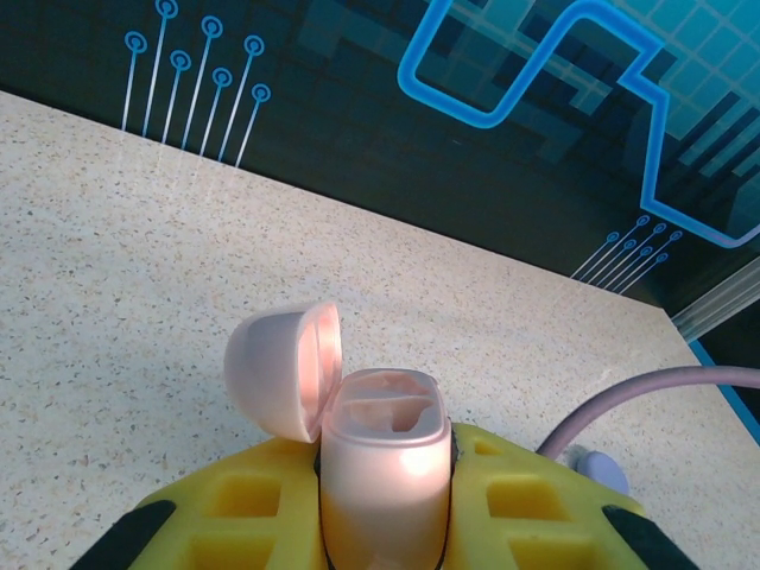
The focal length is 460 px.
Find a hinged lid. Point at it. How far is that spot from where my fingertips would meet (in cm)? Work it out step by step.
Where the fingertips would meet: pixel (386, 454), depth ≈ 9.3 cm
Hinged lid: pixel (283, 356), depth ≈ 7.5 cm
Forward = object depth - fingertip depth = 7.5 - 9.3 = -1.8 cm
Right of the fingertips ≈ -1.7 cm
Down from the fingertips ≈ -2.3 cm
Total distance = √(forward² + right² + down²) = √((-1.8)² + (-1.7)² + (-2.3)²) = 3.4 cm
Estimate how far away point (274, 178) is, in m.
0.512
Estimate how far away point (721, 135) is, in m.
0.546
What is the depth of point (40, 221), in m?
0.336
